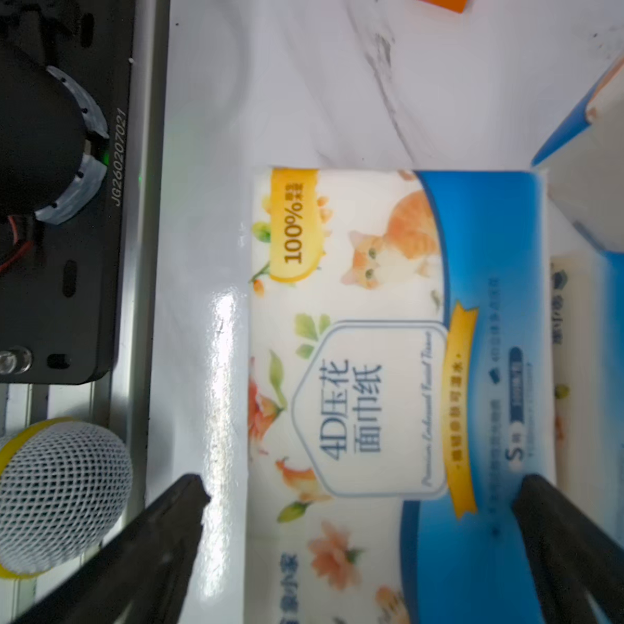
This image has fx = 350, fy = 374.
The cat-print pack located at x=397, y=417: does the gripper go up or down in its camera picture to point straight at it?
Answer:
Up.
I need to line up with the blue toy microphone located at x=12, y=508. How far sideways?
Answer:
11.8 centimeters left.
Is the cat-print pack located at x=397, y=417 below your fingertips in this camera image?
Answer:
No.
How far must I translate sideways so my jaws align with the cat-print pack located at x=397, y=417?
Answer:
0.9 centimeters right.
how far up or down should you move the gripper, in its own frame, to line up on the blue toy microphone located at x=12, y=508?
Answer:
2.4 centimeters down.
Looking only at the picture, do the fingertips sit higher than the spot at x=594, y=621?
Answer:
Yes.
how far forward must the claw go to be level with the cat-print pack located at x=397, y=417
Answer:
Around 0.9 centimeters.
